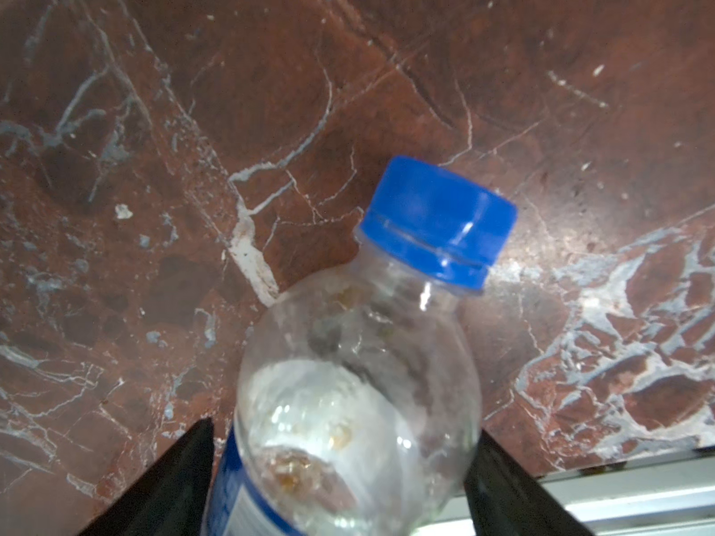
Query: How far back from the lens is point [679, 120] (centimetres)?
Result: Close to 9.0 cm.
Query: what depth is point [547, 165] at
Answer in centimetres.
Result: About 9.4 cm from the camera.
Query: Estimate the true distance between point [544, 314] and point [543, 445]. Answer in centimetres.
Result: About 5.3 cm.
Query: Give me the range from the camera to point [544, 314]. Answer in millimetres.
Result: Estimated at 108 mm.
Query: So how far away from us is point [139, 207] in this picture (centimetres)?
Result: Roughly 10.1 cm.
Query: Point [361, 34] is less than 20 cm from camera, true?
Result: Yep
